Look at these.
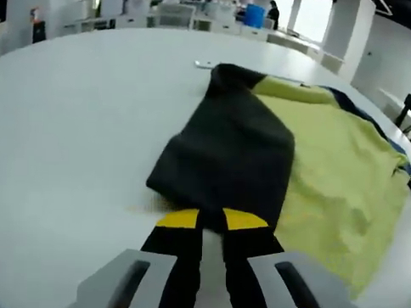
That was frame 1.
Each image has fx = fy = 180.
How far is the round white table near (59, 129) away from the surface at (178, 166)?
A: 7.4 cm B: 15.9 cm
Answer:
B
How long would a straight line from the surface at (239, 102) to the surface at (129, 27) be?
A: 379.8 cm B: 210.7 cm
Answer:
B
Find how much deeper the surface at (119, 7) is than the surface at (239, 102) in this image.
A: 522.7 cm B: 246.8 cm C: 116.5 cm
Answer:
C
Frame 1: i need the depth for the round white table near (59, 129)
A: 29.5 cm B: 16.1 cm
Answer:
B
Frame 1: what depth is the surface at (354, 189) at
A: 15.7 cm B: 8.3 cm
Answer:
A
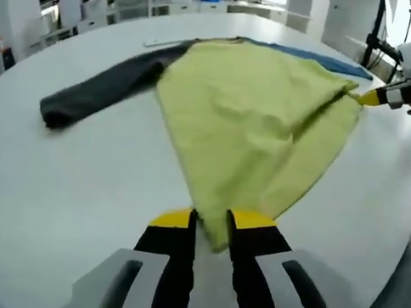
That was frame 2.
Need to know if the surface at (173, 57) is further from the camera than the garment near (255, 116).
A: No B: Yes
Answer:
B
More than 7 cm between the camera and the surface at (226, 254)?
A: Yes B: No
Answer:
A
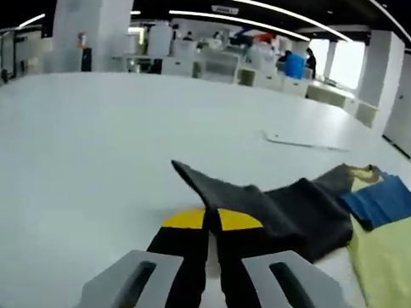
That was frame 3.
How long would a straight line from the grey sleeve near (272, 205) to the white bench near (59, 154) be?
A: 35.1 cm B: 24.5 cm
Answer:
A
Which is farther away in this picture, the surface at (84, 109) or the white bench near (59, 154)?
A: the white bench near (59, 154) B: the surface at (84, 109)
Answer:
B
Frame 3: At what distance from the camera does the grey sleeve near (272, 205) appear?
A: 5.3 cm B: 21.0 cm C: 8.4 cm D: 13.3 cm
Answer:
B
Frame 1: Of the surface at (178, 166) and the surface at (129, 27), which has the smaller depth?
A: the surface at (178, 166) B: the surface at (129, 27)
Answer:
A
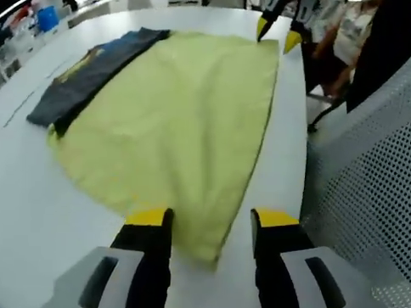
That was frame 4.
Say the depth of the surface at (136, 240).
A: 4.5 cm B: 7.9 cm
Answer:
B
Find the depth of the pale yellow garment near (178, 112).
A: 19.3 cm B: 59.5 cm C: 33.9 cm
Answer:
A
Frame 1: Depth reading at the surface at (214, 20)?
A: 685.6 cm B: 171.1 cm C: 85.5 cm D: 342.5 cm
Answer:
B
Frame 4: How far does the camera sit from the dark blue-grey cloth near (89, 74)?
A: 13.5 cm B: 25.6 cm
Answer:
B
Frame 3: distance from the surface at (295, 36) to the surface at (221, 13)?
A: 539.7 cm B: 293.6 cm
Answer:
B
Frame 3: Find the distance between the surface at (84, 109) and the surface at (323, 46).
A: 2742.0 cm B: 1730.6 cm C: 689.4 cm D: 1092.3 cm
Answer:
C
